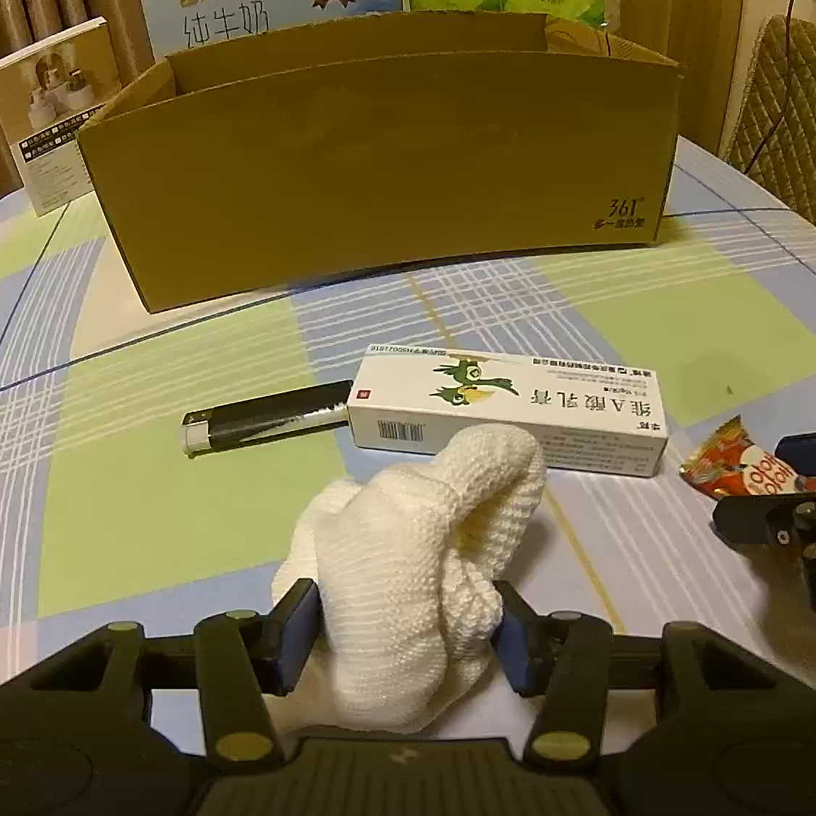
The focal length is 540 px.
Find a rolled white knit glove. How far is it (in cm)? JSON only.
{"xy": [418, 571], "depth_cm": 12.2}
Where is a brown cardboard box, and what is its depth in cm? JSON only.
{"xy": [388, 172], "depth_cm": 25.5}
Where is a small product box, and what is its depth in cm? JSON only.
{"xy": [55, 113], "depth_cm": 36.8}
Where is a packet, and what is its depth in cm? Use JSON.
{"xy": [733, 463], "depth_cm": 18.7}
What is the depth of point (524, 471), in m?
0.151
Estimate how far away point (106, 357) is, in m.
0.282
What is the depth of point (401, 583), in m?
0.121
